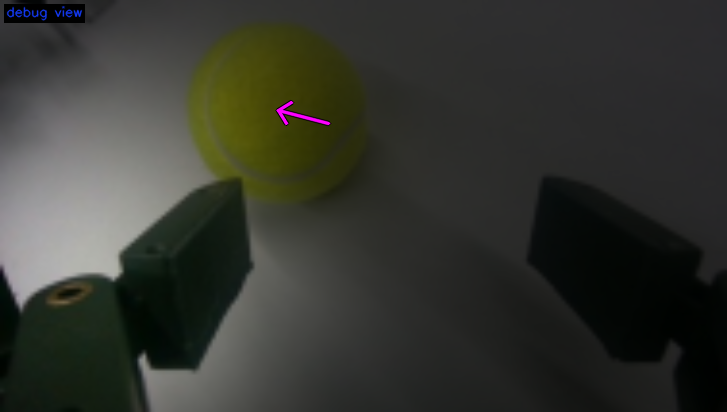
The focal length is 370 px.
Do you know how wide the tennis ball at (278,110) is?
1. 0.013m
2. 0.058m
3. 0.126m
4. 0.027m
2
